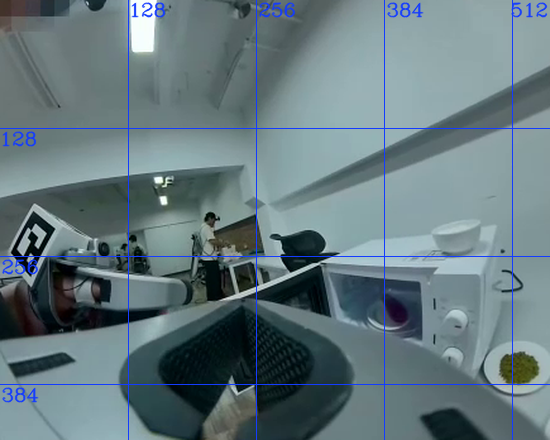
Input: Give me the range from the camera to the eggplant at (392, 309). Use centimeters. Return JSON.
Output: {"estimate_cm": 55}
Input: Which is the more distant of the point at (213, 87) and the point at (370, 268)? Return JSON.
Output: {"estimate": "point at (213, 87)"}
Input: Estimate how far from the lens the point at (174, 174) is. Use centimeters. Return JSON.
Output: {"estimate_cm": 240}
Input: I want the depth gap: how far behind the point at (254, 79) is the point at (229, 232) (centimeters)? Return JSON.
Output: {"estimate_cm": 229}
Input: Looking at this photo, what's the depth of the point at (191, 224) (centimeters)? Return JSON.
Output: {"estimate_cm": 504}
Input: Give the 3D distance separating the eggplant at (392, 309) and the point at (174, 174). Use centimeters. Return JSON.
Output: {"estimate_cm": 272}
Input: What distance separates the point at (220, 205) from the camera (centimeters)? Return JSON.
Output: {"estimate_cm": 460}
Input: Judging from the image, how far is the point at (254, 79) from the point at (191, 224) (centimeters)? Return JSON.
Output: {"estimate_cm": 406}
